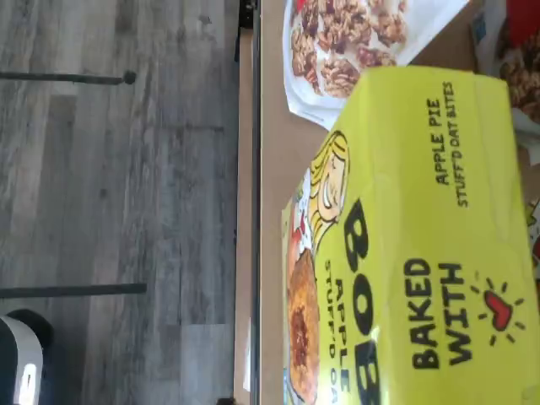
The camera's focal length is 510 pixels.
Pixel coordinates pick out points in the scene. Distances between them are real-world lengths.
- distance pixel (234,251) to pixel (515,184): 89.5 centimetres.
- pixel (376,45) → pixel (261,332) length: 16.0 centimetres.
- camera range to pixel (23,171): 104.0 centimetres.
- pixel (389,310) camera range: 13.8 centimetres.
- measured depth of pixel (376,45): 23.6 centimetres.
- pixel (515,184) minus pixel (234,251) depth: -87.7 centimetres.
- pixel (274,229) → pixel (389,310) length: 16.5 centimetres.
